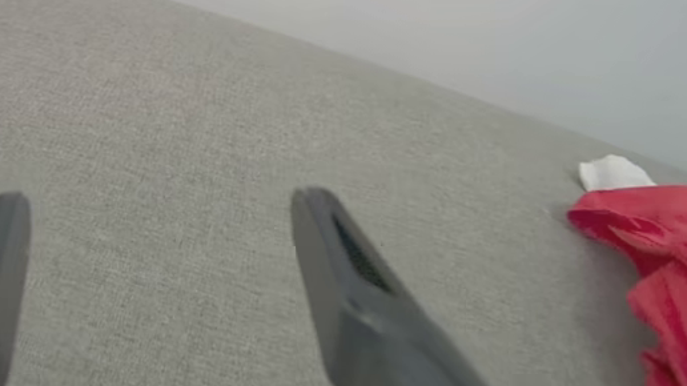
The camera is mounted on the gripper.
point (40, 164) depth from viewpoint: 27.8cm.
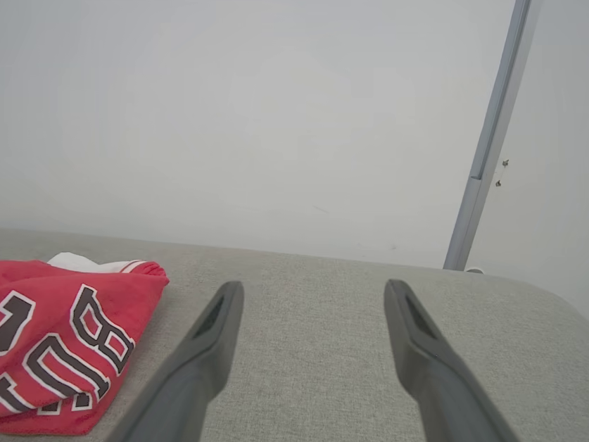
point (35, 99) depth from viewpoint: 58.5cm.
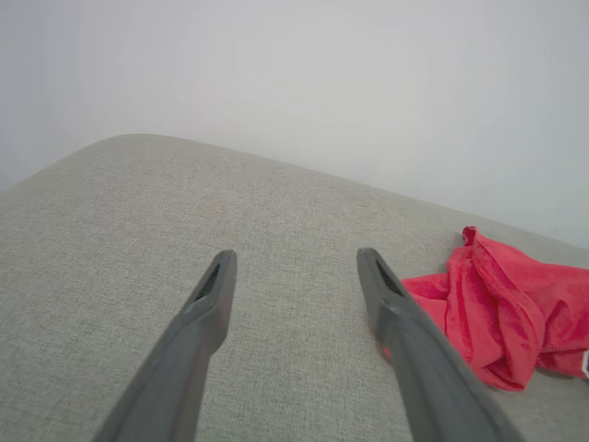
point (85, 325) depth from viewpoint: 19.6cm.
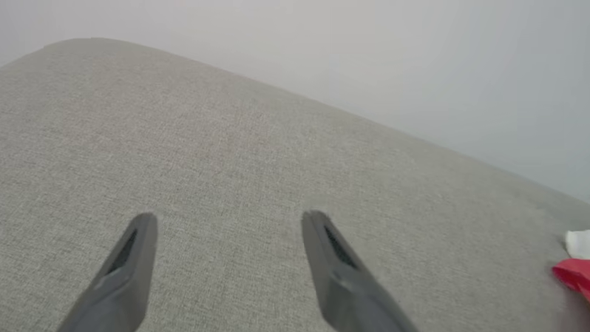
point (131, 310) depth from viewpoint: 7.4cm.
